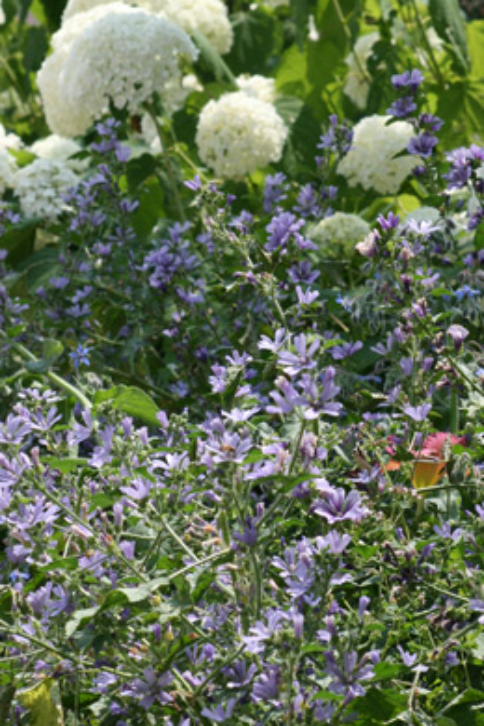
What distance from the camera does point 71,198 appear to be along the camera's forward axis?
12.5 ft

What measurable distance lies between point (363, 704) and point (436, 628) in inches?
7.9

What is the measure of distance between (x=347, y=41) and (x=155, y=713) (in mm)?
3216

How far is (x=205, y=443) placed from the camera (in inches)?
86.5

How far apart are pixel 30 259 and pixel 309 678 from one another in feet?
7.43

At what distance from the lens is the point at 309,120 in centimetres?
500

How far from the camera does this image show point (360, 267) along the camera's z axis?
4054 millimetres

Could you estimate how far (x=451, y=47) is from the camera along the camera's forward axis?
5076mm

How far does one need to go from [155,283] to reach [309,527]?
93 centimetres

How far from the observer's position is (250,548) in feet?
6.75

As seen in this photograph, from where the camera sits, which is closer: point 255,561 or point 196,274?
point 255,561

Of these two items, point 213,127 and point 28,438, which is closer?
point 28,438

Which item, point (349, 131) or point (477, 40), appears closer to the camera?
point (349, 131)

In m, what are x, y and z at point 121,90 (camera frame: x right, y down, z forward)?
(-0.19, -0.43, 4.34)

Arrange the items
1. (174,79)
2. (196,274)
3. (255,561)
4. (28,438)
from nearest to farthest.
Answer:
(255,561) → (28,438) → (196,274) → (174,79)

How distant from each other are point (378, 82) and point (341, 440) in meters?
2.57

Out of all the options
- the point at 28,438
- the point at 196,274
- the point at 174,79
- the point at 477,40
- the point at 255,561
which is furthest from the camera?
the point at 477,40

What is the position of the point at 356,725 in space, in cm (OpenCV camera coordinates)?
(9, 27, 209)

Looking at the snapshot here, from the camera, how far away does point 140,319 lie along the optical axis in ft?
11.7

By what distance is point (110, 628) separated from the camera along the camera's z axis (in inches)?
86.9

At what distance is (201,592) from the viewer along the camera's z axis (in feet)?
7.36

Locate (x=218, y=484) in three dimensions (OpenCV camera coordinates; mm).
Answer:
(-18, 95, 2161)

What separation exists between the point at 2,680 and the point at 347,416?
849 mm
